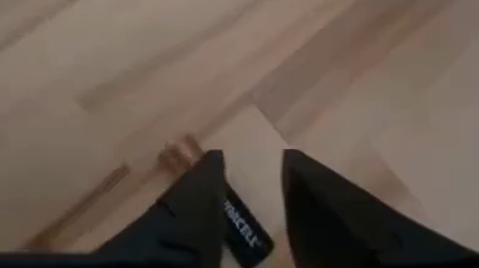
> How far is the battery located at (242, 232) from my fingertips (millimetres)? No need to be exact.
34 mm.
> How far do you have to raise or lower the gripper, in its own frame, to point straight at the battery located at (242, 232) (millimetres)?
Down: 31 mm.
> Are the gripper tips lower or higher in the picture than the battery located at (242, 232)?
Higher.
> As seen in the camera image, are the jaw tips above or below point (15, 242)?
Above.
